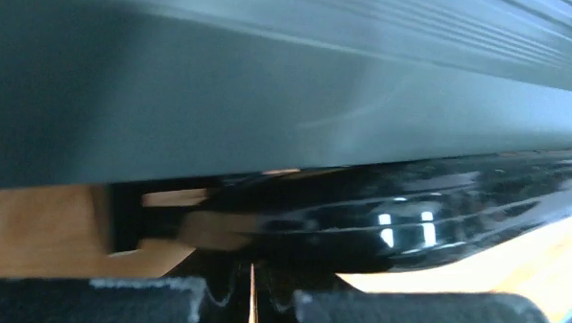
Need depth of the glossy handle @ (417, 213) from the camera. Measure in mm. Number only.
63
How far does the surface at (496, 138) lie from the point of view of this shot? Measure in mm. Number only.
85
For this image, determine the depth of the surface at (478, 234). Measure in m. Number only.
0.069
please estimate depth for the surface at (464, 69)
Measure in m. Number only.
0.073
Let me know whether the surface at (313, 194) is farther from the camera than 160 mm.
nope
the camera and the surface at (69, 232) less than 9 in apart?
yep
